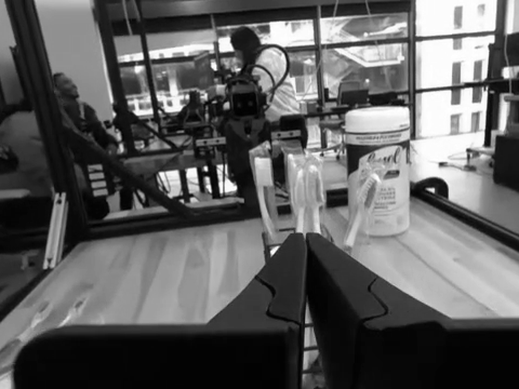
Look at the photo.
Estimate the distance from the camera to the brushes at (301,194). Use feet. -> 1 ft
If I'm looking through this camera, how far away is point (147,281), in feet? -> 2 ft
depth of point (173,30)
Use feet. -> 14 ft
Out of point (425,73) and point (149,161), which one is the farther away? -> point (425,73)
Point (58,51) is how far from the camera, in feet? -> 10 ft
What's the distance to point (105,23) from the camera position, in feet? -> 7 ft
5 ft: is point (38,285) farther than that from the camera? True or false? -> false
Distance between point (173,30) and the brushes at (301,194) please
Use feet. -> 15 ft
